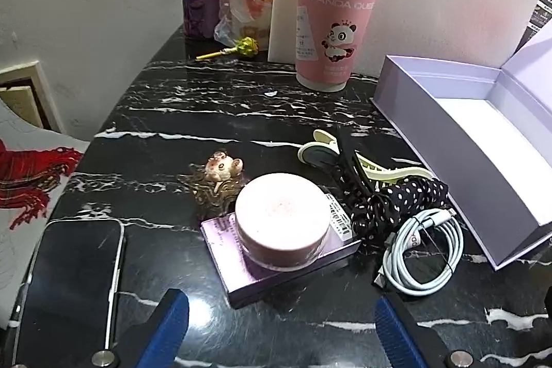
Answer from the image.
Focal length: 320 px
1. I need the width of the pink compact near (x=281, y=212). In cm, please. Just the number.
4.8
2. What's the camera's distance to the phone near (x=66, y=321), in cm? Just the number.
15.0
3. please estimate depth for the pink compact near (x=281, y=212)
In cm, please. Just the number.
16.2
